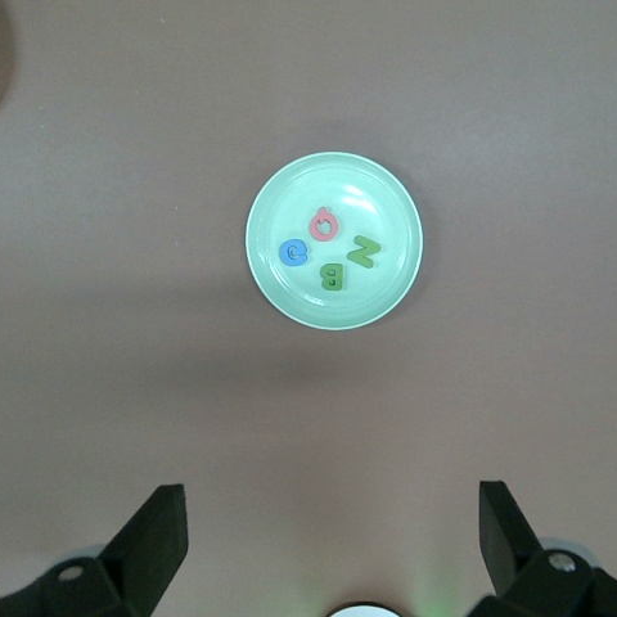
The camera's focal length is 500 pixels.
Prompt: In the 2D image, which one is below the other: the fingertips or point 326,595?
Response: point 326,595

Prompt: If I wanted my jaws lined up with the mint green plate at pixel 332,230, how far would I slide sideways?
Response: left 0.023 m

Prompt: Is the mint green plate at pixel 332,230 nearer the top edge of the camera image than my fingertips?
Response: yes

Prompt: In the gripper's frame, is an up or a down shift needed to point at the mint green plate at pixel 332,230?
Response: up

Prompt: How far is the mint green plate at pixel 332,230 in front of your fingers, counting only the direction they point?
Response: 0.427 m

